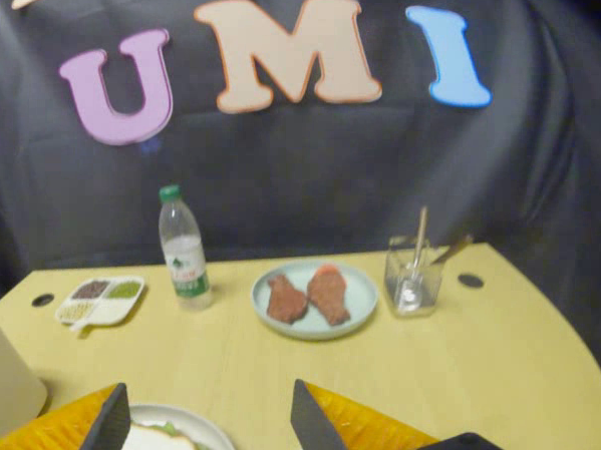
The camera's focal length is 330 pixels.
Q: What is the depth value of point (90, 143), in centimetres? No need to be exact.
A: Point (90, 143) sits about 60 cm away.
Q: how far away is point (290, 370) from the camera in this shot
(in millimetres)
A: 382 mm.
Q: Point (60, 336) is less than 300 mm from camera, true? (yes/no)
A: No.
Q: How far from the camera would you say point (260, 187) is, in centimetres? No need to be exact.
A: Depth: 68 cm.
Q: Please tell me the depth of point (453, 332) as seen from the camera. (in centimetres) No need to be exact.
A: About 45 cm.
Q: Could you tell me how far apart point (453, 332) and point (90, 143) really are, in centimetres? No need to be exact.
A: Roughly 81 cm in a straight line.
